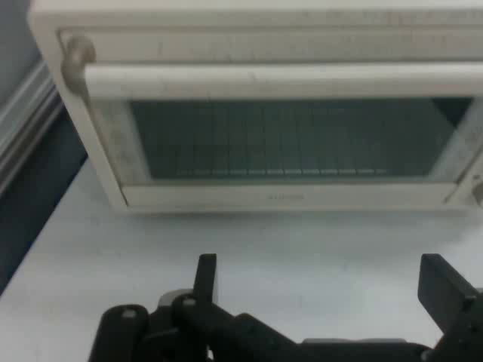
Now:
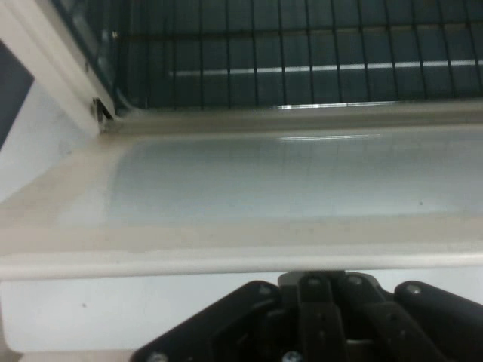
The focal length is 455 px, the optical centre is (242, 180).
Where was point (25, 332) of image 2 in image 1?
[53, 344]
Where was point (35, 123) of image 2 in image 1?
[77, 197]
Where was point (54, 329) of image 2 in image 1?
[75, 341]
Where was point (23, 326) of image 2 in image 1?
[51, 339]
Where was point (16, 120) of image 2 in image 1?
[63, 195]
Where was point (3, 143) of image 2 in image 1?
[52, 211]
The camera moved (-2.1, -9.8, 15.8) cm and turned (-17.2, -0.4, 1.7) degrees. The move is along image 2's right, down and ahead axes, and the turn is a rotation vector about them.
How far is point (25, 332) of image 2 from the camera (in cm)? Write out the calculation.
In image 1: (53, 344)
Lens distortion: small
With the camera's turn undone = (53, 344) rotated by (17.2, 0.4, -1.7) degrees = (71, 206)
Parallax in y = 206 - 332 = -126 px
Pixels from centre = 206 - 180 = 26 px
Depth = (focal length * move down - pixels from centre * move ahead) / parallax = (455 * (-9.8) - 26 * 15.8) / (-126) = (-4459 - 410.8) / (-126) = -4869.8 / (-126) = 38.6 cm
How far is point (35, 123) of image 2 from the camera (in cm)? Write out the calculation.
In image 1: (77, 197)
Lens distortion: small
With the camera's turn undone = (77, 197) rotated by (17.2, 0.4, -1.7) degrees = (74, 63)
Parallax in y = 63 - 123 = -60 px
Pixels from centre = 63 - 180 = -117 px
Depth = (focal length * move down - pixels from centre * move ahead) / parallax = (455 * (-9.8) - (-117) * 15.8) / (-60) = (-4459 - (-1848.6)) / (-60) = -2610.4 / (-60) = 43.5 cm
